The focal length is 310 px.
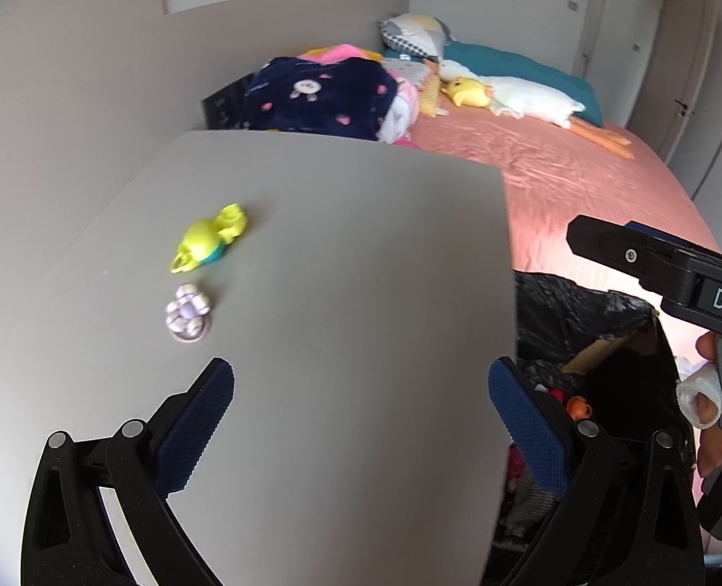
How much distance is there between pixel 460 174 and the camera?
1.105ft

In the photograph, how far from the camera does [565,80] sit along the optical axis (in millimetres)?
1214

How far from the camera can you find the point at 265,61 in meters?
0.536

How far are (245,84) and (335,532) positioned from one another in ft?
2.263

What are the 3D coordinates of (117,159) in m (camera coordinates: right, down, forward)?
(-0.330, -0.176, 0.300)

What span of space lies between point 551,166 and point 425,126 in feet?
1.586

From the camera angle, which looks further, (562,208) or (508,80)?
(508,80)

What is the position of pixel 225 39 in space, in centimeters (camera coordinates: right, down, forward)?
(-24.9, -45.7, 39.1)

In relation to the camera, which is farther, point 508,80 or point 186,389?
point 508,80

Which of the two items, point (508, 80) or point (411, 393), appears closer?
point (411, 393)

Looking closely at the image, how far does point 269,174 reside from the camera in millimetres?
328

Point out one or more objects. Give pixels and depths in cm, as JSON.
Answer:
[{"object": "yellow-green plastic toy", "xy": [210, 240], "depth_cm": 22.9}, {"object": "black bag", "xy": [586, 313], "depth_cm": 36.6}]

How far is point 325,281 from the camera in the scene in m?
0.243

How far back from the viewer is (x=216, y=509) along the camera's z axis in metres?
0.142

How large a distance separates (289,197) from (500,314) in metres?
0.226

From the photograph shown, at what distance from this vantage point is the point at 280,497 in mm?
152

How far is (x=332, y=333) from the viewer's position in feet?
0.713

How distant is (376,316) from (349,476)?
0.112 meters
